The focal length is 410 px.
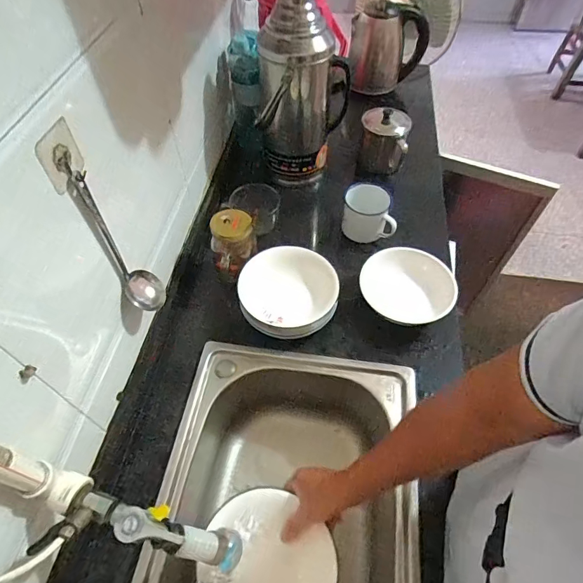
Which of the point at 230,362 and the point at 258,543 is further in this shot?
the point at 230,362

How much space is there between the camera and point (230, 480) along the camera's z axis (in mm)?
735

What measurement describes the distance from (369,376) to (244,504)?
0.270m

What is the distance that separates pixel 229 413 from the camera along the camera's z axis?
0.768 m

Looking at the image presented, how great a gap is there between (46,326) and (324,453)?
54.3 centimetres

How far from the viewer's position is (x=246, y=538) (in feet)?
1.805

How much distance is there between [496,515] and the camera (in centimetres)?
36.2

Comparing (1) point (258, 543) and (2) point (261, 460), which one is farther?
(2) point (261, 460)

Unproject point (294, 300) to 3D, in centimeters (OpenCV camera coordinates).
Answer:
(0.6, 1.5, 71.3)

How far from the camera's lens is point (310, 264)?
72.5cm

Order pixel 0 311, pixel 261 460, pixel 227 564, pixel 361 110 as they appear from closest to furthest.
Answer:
1. pixel 227 564
2. pixel 0 311
3. pixel 261 460
4. pixel 361 110

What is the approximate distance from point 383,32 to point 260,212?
55.5 centimetres

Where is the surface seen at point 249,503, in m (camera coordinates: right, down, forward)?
(-0.056, 0.283, 0.543)

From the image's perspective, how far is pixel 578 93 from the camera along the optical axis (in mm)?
2176

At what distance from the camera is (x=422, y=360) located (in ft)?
2.276

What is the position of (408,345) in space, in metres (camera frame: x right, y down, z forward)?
(0.203, 0.094, 0.706)

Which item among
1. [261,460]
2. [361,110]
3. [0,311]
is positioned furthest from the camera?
[361,110]

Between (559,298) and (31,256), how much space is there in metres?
1.699

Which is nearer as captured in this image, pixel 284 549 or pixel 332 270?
pixel 284 549

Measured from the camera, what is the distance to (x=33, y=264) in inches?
27.29

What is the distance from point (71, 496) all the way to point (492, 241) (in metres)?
1.126

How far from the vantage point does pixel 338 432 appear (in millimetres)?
766

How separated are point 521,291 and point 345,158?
100.3 centimetres
